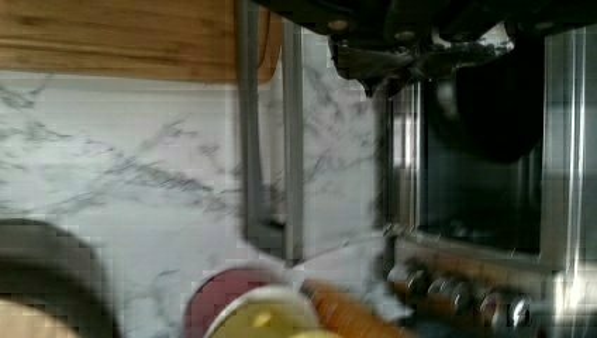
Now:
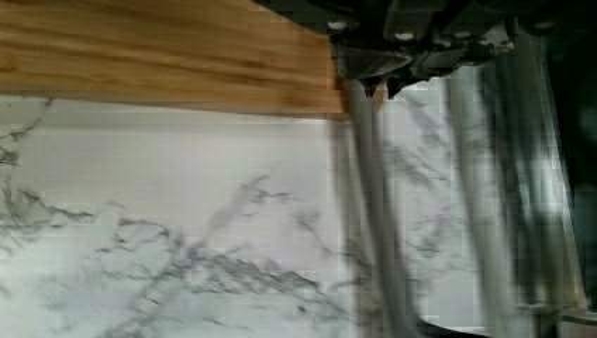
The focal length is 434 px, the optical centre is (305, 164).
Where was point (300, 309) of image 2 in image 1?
[196, 201]
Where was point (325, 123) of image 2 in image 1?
[229, 88]
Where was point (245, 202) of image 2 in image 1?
[165, 136]
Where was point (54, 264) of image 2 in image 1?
[49, 159]
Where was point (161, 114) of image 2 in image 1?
[112, 81]
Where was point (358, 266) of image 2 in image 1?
[243, 181]
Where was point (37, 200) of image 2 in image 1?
[42, 127]
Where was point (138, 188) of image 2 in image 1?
[97, 123]
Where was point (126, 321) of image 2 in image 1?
[86, 192]
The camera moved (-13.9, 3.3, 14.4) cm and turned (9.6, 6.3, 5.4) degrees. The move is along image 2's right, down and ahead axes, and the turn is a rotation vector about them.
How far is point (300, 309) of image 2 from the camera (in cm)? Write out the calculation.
Same point in image 1: (196, 201)
Lens distortion: small
Corrected for the turn = (196, 201) rotated by (-9.6, -6.3, -5.4) degrees = (147, 292)
Disparity in x = 147 - 300 = -153 px
Pixels from centre = 147 - 305 = -158 px
Depth = (focal length × move right - pixels from centre × move ahead) / disparity = (434 × (-13.9) - (-158) × 14.4) / (-153) = (-6032.6 - (-2275.2)) / (-153) = -3757.4 / (-153) = 24.6 cm
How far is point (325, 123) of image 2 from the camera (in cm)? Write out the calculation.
Same point in image 1: (229, 88)
Lens distortion: small
Corrected for the turn = (229, 88) rotated by (-9.6, -6.3, -5.4) degrees = (176, 170)
Disparity in x = 176 - 325 = -149 px
Pixels from centre = 176 - 305 = -129 px
Depth = (focal length × move right - pixels from centre × move ahead) / disparity = (434 × (-13.9) - (-129) × 14.4) / (-149) = (-6032.6 - (-1857.6)) / (-149) = -4175 / (-149) = 28.0 cm
